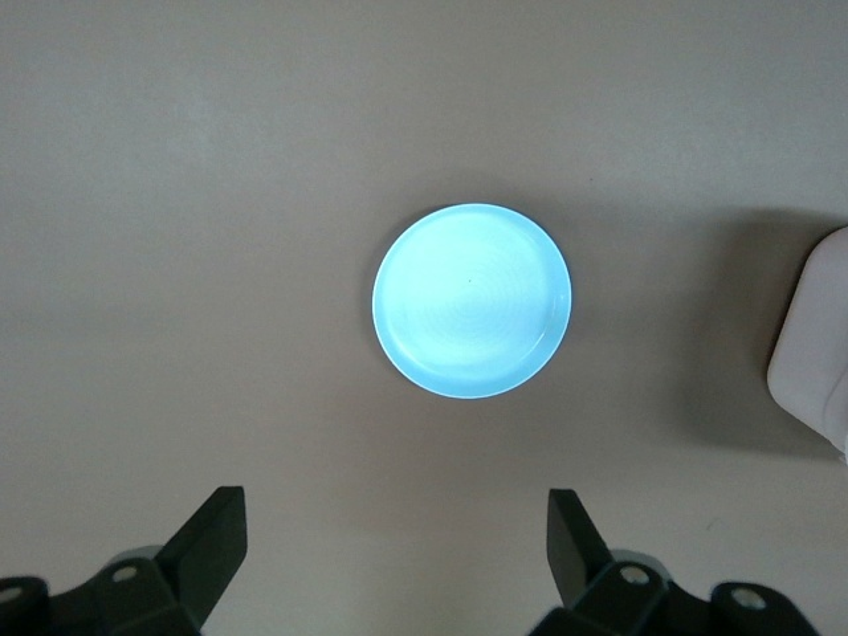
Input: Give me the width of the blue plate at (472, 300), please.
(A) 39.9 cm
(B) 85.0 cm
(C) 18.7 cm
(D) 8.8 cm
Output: (C)
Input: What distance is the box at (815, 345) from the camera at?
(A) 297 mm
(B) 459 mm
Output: (B)
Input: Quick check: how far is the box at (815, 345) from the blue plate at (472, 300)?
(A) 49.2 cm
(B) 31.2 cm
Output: (B)
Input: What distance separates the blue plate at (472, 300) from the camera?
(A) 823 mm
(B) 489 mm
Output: (B)
